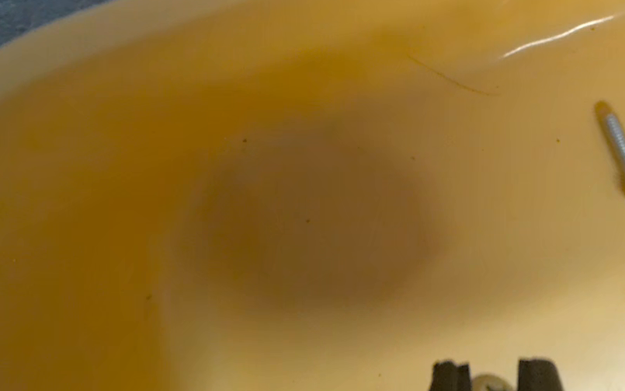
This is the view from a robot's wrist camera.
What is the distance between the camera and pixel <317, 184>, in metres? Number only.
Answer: 0.137
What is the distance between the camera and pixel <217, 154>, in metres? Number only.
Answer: 0.143
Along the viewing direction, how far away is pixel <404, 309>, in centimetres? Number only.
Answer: 13.5
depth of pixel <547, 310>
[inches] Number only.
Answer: 4.9
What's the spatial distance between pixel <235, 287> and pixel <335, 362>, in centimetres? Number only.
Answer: 3.0
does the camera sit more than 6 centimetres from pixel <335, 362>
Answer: yes
